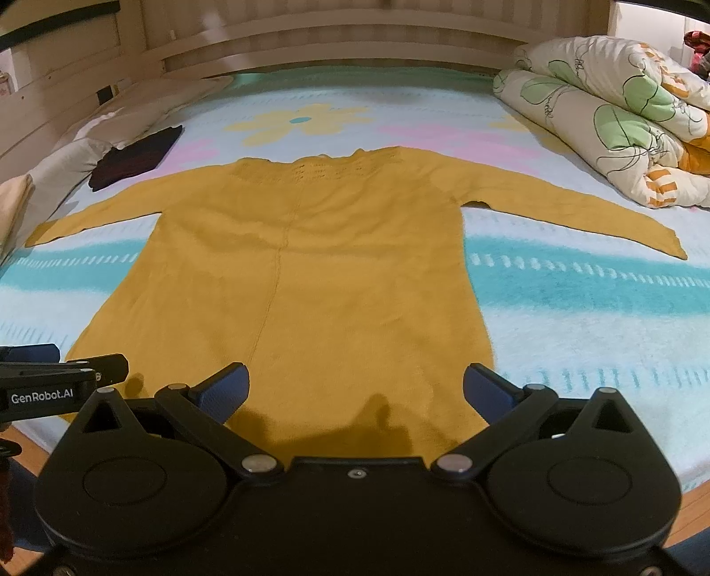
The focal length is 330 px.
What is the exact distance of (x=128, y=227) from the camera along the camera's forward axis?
0.38 m

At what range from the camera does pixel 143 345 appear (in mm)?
240

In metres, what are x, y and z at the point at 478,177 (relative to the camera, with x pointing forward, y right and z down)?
(0.405, 0.159, -0.155)

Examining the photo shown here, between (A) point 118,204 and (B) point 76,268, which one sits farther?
(A) point 118,204

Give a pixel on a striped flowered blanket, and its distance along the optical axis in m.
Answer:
(577, 288), 0.269 m

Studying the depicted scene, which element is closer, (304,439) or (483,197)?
(304,439)

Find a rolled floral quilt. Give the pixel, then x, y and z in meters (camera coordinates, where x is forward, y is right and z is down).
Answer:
(613,120), at (0.371, 0.420, -0.288)

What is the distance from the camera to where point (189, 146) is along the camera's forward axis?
57.8 cm

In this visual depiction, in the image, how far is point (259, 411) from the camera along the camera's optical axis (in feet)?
0.66

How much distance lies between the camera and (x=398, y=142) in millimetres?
512

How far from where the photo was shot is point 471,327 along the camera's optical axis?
24.4 cm

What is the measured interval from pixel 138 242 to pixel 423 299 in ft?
1.15

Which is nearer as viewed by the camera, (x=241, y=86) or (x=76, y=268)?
(x=76, y=268)

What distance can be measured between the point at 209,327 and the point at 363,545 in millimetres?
248

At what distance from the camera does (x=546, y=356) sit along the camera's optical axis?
0.733 feet

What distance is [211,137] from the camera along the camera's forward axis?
59.7 centimetres

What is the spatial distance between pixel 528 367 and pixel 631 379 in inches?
4.03

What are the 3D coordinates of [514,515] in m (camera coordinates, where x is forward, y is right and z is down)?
(0.040, 0.025, 0.036)

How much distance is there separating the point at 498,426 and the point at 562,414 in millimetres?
25
